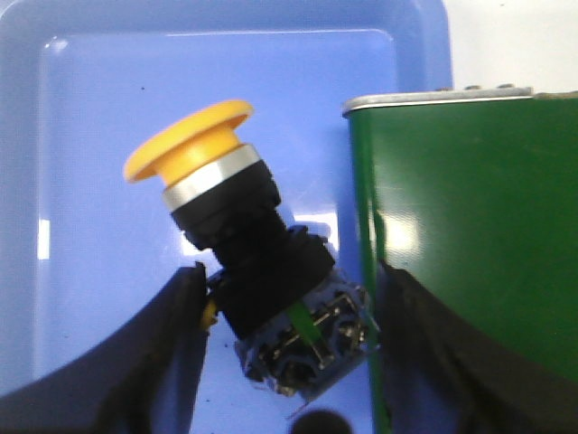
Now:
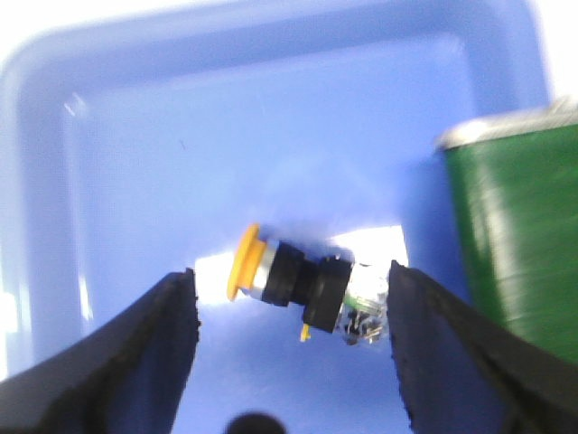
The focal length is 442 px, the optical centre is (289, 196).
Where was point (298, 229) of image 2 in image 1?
hidden
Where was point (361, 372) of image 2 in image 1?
hidden
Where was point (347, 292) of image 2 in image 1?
hidden
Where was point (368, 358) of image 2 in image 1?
hidden
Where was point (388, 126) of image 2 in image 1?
[324, 97]
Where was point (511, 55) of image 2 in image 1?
[426, 47]
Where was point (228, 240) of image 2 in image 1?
hidden
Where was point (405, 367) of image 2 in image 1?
on the gripper
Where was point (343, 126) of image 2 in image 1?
[287, 92]
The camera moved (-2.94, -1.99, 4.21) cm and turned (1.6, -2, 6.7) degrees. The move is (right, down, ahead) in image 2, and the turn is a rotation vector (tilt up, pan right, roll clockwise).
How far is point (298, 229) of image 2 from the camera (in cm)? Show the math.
Same point in image 1: hidden, so can't triangulate
Estimated depth ~ 24.4 cm
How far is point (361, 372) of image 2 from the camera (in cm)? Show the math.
Same point in image 1: hidden, so can't triangulate
Estimated depth ~ 22.9 cm
